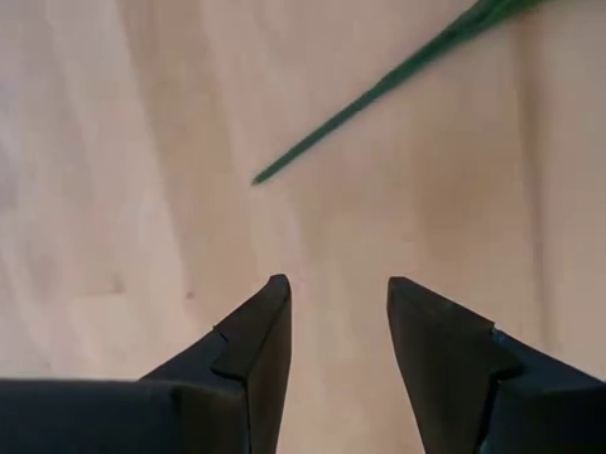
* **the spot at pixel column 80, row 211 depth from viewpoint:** 26.7 centimetres
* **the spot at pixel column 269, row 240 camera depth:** 23.6 centimetres
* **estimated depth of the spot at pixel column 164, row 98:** 23.5 centimetres
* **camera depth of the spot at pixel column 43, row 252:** 28.2 centimetres
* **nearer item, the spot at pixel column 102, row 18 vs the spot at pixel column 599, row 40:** the spot at pixel column 599, row 40
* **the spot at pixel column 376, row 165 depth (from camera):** 21.2 centimetres
